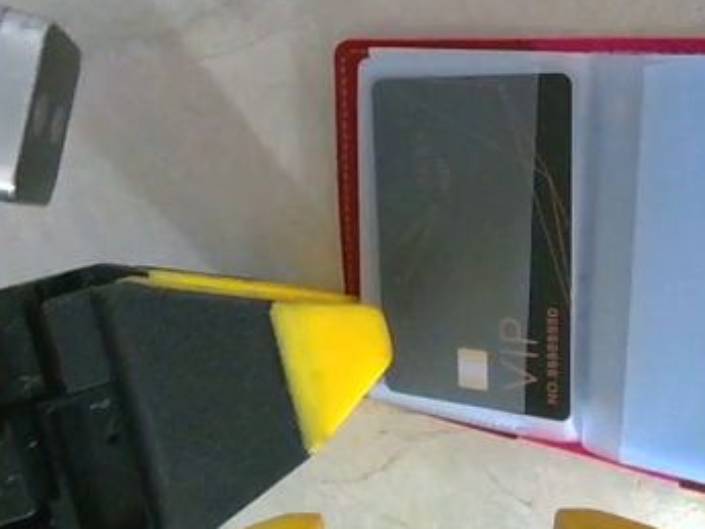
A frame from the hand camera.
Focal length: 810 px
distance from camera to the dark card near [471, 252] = 20.2 centimeters
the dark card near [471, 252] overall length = 8.4 centimeters
